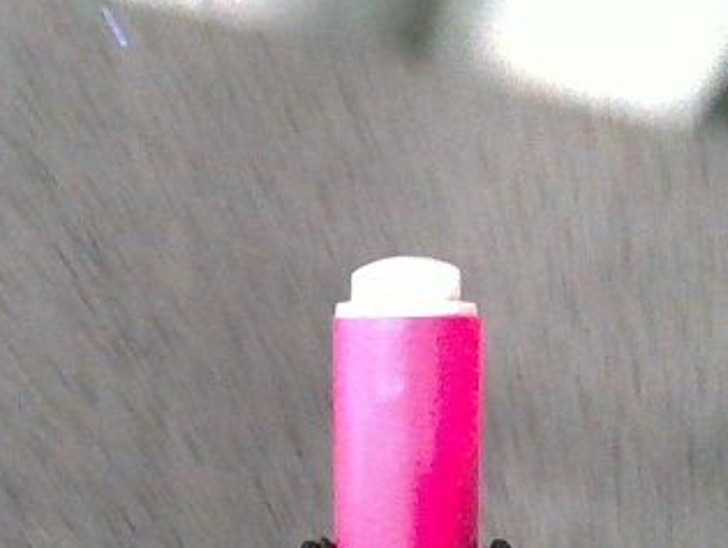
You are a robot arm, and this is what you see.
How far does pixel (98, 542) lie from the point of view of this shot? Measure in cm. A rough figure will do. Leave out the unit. 17
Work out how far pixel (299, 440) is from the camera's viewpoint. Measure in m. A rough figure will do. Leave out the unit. 0.19
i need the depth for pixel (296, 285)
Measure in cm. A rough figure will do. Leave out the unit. 21
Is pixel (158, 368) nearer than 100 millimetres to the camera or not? No.
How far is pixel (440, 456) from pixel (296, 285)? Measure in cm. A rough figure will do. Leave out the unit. 12
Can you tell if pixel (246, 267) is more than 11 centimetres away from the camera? Yes.
